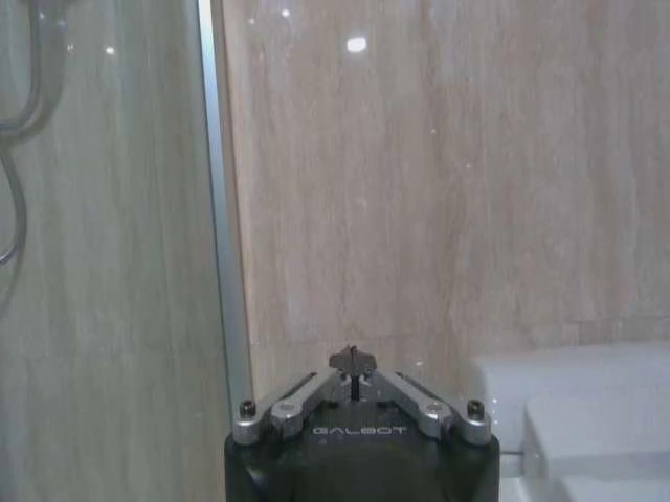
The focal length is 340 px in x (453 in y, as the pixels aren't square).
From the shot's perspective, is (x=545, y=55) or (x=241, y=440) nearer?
(x=241, y=440)

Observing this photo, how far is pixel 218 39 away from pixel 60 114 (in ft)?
1.075

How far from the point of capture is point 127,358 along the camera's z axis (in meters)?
0.630

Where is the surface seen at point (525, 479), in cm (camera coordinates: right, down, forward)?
(19.1, 17.2, 35.0)

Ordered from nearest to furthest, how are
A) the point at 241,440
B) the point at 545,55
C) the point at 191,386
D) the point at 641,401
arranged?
the point at 241,440
the point at 641,401
the point at 545,55
the point at 191,386

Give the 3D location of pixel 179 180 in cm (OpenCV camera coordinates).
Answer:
(-28.0, -10.1, 59.1)

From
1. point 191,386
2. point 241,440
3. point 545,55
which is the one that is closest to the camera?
point 241,440

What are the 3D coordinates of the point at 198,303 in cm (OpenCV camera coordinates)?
(-24.8, 6.1, 59.4)

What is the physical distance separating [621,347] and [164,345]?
2.369ft

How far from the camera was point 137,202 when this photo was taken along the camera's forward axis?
0.612 meters

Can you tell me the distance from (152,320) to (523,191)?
0.665 metres

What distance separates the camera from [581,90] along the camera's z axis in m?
0.531

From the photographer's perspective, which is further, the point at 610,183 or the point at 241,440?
the point at 610,183

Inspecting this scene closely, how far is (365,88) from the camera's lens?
0.570 m

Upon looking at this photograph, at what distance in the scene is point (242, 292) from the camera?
611 mm

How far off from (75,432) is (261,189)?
0.501m

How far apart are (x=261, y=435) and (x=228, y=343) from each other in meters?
0.504

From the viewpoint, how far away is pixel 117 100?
23.94 inches

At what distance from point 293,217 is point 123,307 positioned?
1.134 ft

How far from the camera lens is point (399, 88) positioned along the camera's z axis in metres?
0.563

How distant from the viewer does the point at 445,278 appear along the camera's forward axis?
1.889ft

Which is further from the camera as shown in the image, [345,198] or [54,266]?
[54,266]

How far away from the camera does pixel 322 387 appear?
0.151 meters
